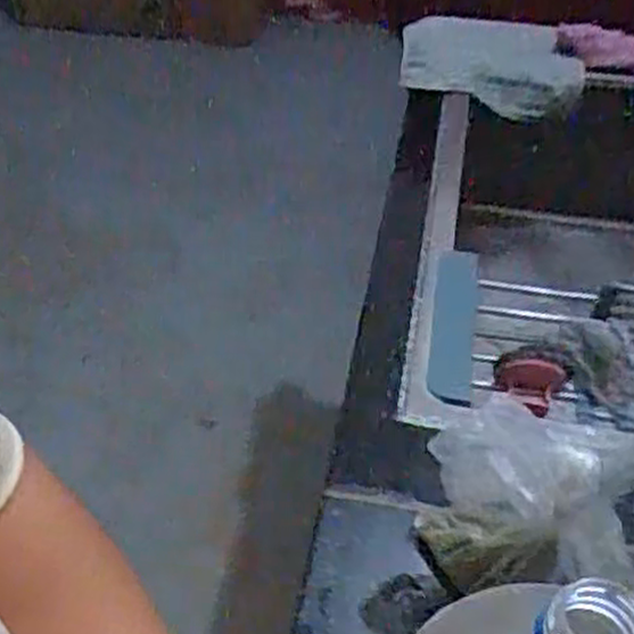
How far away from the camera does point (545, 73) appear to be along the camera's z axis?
110.9 cm

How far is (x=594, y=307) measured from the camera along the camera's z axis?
0.862 m

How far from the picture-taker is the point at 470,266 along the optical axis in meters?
0.893

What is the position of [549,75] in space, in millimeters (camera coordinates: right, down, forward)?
(280, -290, 1116)

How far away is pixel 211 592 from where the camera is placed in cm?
60.2

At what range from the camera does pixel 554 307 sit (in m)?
0.877

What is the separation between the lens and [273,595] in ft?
1.970

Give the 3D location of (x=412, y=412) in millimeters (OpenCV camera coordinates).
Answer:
(77, 79, 709)

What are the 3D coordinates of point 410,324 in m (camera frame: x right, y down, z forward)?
(0.086, 0.009, 0.819)

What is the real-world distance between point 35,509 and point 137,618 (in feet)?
0.189

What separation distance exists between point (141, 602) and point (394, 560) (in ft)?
1.025

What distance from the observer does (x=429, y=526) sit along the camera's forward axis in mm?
613

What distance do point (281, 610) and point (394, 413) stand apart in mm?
193

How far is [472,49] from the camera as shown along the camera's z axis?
102.7cm

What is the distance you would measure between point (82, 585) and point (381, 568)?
329 millimetres

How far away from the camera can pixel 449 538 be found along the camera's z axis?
604mm

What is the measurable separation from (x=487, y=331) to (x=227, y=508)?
1.199 feet

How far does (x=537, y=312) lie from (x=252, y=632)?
0.459m
